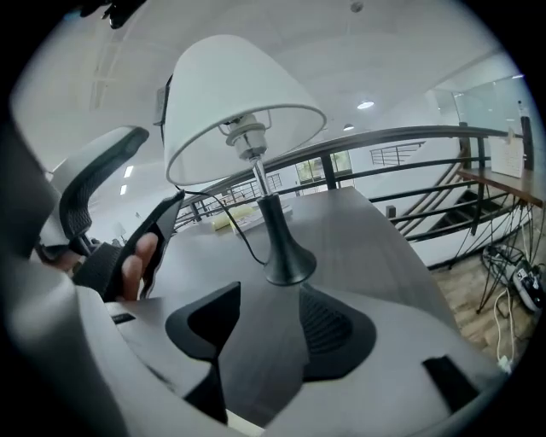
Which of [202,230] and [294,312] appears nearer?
[294,312]

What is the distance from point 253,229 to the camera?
46.5cm

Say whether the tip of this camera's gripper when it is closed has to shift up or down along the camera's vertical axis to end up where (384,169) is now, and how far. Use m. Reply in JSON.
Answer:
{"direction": "up", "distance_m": 0.356}

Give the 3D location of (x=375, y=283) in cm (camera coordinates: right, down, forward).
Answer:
(13.6, 8.7, 13.2)

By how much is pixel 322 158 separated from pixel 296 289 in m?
0.75

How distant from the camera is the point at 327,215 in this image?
38.2 cm

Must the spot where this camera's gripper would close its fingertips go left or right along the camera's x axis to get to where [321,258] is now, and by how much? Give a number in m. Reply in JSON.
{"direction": "right", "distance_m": 0.095}

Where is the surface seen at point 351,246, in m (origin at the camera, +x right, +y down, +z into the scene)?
(0.148, 0.054, 0.218)

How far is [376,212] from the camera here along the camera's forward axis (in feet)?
0.95

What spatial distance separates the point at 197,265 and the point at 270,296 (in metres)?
0.27

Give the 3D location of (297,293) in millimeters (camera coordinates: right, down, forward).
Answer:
(35, 110, 170)

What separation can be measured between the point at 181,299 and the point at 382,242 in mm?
416

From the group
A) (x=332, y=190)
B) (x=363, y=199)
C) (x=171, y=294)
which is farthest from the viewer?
(x=332, y=190)

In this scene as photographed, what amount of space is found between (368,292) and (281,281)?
12.6cm

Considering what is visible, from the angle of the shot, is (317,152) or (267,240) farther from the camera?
(317,152)

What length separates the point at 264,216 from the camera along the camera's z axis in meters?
0.19

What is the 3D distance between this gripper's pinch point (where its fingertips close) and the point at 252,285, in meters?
0.13

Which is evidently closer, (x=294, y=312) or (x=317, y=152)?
(x=294, y=312)

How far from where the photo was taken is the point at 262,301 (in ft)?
0.57

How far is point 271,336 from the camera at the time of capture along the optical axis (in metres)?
0.12

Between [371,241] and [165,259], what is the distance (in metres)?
0.71

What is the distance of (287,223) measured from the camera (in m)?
0.42

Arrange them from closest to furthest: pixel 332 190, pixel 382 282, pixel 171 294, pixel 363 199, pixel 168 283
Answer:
1. pixel 382 282
2. pixel 171 294
3. pixel 168 283
4. pixel 363 199
5. pixel 332 190

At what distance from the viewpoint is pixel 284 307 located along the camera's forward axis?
0.503 ft

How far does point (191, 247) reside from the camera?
49.2 centimetres

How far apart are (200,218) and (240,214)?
3.263ft

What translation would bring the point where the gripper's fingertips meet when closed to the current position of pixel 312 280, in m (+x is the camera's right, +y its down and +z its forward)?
(0.067, 0.043, 0.075)
